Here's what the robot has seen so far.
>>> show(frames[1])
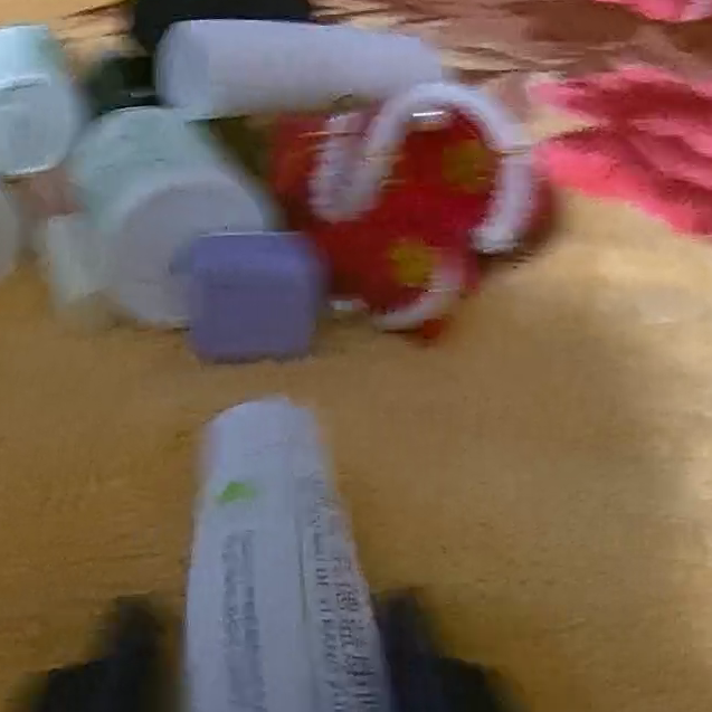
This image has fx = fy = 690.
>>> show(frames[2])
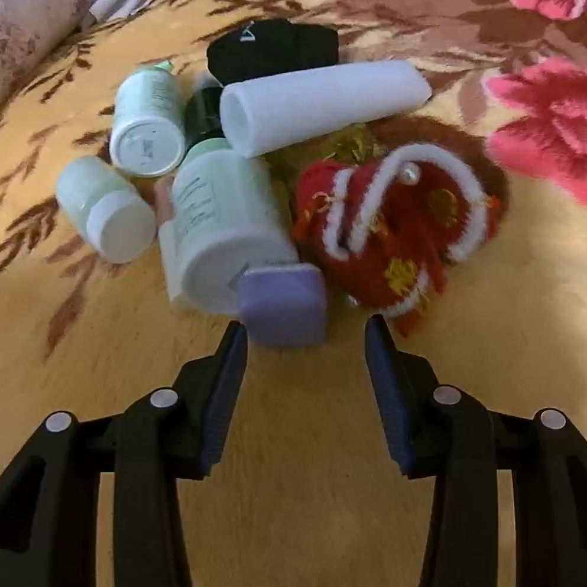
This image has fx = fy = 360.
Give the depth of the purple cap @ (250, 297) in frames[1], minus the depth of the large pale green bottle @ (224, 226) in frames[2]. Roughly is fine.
4 centimeters
